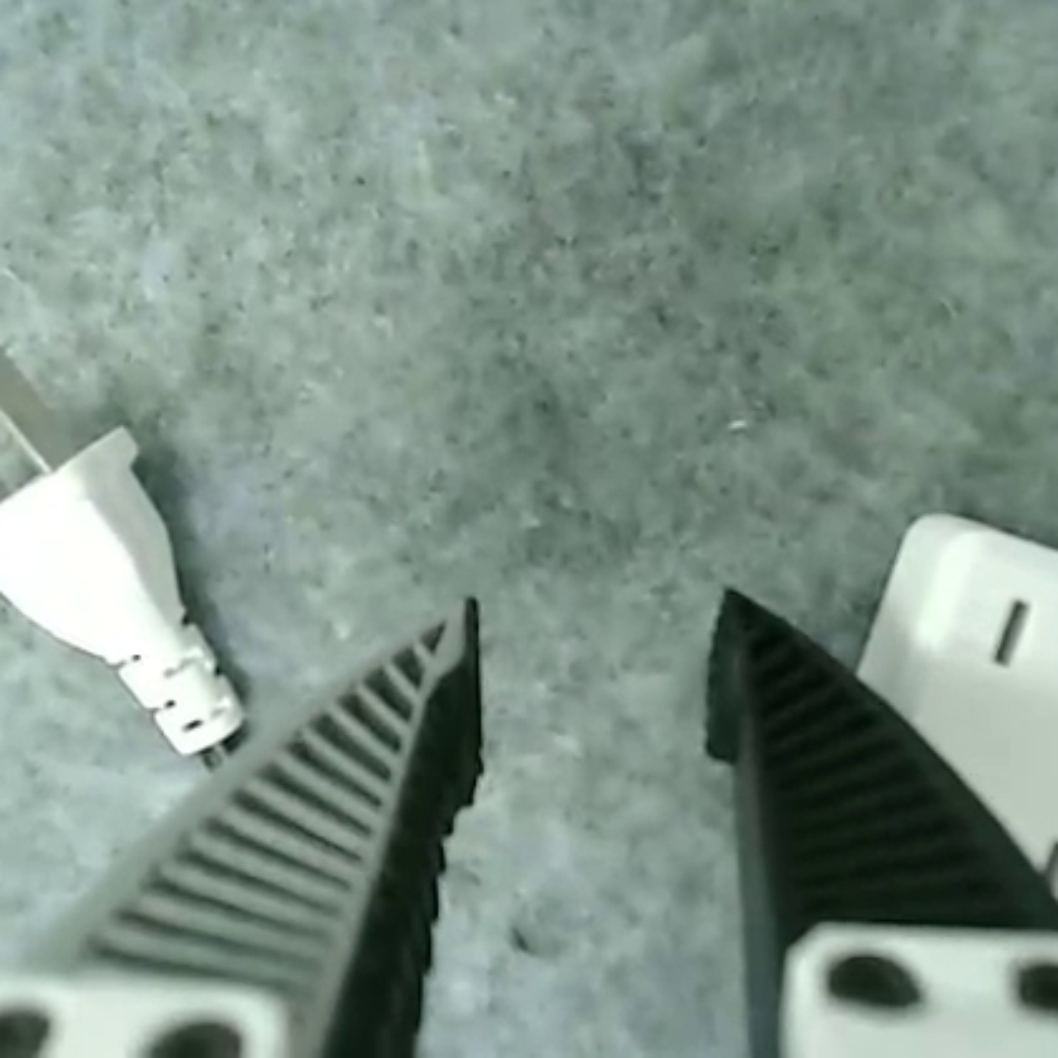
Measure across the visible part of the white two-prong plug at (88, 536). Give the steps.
True span ≈ 1.9 cm
Endpoints: (26, 616), (134, 479)
Apparent span = √((134 - 26)² + (616 - 479)²) = 174 px
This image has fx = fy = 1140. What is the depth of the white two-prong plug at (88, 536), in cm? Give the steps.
Distance from the camera = focal length · true span / apparent span = 1140 · 1.9 / 174 = 12.4 cm
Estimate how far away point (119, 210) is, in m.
0.13
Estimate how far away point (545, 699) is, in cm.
12.9
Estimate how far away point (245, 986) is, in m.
0.07
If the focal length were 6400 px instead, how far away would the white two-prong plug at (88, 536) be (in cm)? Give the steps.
Distance from the camera = focal length · true span / apparent span = 6400 · 1.9 / 174 = 69.9 cm
